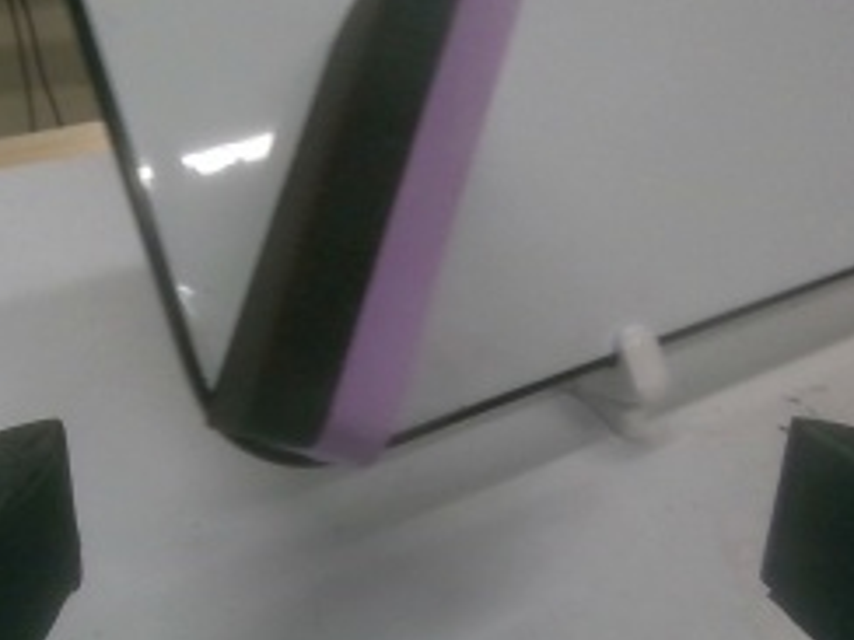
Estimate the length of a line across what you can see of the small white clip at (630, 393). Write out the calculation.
Physical size ≈ 2.7 cm
Opposite edges: (605, 422), (663, 356)
Size in the image = sqrt((663 - 605)^2 + (422 - 356)^2) = 88 px
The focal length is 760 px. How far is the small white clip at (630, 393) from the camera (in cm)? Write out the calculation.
Distance = focal length * physical size / size in the image = 760 * 2.7 / 88 = 23.3 cm
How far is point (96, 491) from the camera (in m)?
0.222
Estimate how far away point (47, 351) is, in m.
0.270
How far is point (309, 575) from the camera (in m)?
0.201
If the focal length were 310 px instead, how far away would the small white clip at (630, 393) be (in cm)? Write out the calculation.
Distance = focal length * physical size / size in the image = 310 * 2.7 / 88 = 9.5 cm
